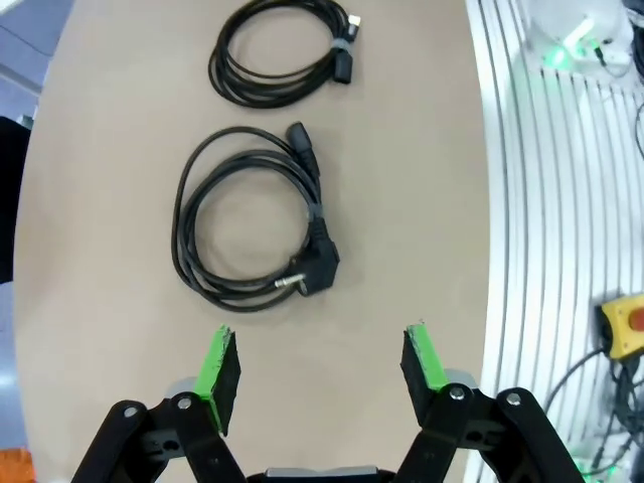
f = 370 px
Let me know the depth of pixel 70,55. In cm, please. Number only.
39.9
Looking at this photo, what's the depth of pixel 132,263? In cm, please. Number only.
35.9
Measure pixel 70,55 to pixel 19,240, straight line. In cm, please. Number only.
28.3
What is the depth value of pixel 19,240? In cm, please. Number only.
38.6
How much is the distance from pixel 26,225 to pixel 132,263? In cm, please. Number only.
20.8
